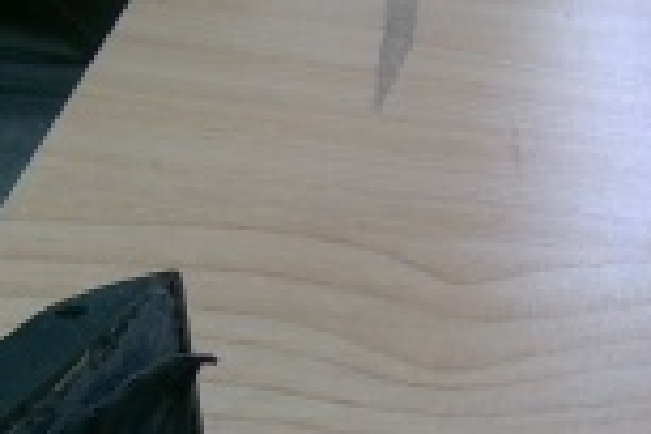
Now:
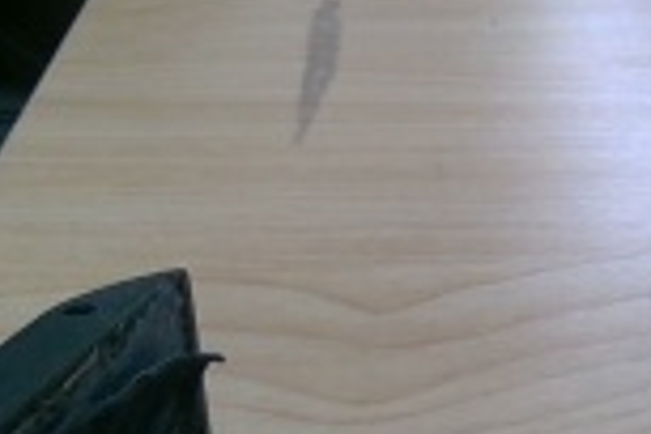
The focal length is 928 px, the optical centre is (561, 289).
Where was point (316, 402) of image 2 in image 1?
[396, 363]
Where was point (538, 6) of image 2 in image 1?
[609, 6]
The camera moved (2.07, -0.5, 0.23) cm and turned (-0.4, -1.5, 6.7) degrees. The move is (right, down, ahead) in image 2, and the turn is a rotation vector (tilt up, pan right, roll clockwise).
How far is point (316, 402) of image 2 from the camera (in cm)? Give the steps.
In image 1: (396, 363)
Lens distortion: small
Without the rotation = (396, 363) rotated by (0.4, 1.5, -6.7) degrees = (430, 373)
Parallax in x = 430 - 316 = 114 px
Pixels from centre = 430 - 561 = -131 px
Depth = (focal length * move right - pixels from centre * move ahead) / parallax = (928 * 2.07 - (-131) * 0.23) / 114 = (1920.96 - (-30.13)) / 114 = 1951.09 / 114 = 17.1 cm
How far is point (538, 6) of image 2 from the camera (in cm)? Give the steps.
In image 1: (609, 6)
Lens distortion: small
Without the rotation = (609, 6) rotated by (0.4, 1.5, -6.7) degrees = (600, -7)
Parallax in x = 600 - 538 = 62 px
Pixels from centre = 600 - 561 = 39 px
Depth = (focal length * move right - pixels from centre * move ahead) / parallax = (928 * 2.07 - 39 * 0.23) / 62 = (1920.96 - 8.97) / 62 = 1911.99 / 62 = 30.8 cm
